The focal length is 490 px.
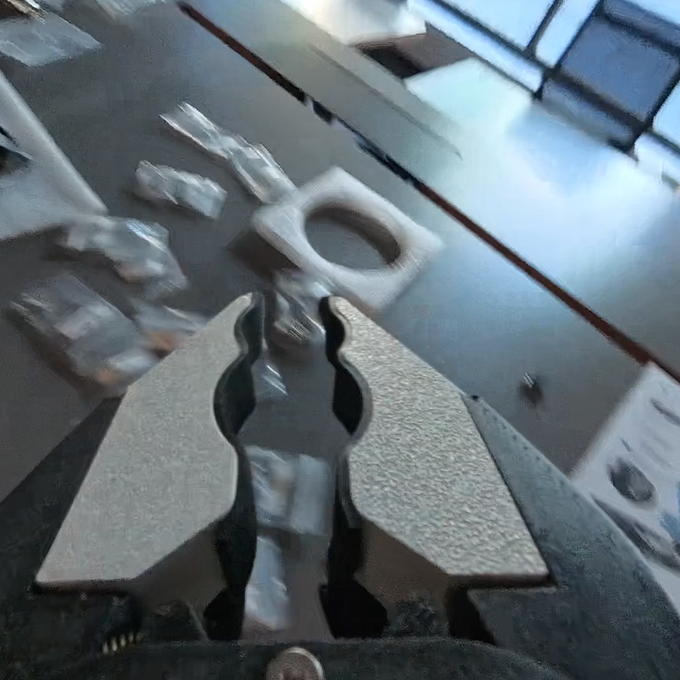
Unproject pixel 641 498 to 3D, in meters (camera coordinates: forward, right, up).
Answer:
(0.347, 0.199, -0.106)

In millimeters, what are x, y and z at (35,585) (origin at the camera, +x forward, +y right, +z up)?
(60, -39, -32)

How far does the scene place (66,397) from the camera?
253mm

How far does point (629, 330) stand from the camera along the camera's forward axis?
0.464 m

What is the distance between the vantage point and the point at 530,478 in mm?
80

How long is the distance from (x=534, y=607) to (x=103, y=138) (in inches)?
17.18

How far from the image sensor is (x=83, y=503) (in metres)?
0.070

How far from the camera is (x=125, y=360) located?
274 mm

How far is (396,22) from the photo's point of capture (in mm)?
1908

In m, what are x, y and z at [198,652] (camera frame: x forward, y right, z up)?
(0.051, -0.015, -0.033)

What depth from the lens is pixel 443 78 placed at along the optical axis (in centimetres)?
170.6

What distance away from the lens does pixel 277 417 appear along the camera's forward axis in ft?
0.951

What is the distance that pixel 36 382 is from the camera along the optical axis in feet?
0.826
